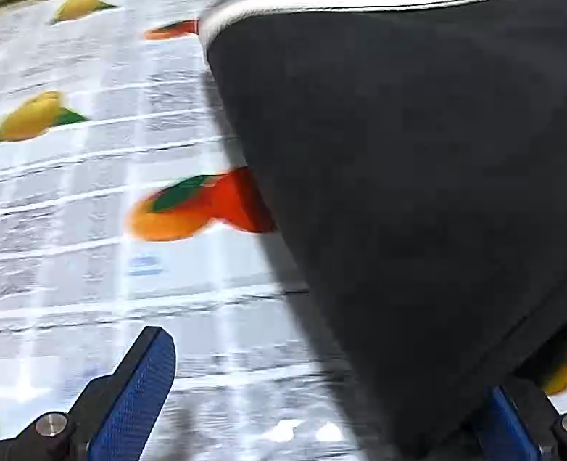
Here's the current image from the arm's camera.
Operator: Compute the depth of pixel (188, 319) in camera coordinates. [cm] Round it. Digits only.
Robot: 18
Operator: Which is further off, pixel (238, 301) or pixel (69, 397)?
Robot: pixel (238, 301)
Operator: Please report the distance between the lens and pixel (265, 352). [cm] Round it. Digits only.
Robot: 17
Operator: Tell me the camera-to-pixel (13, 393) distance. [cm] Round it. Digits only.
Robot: 15
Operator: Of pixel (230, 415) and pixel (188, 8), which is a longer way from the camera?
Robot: pixel (188, 8)
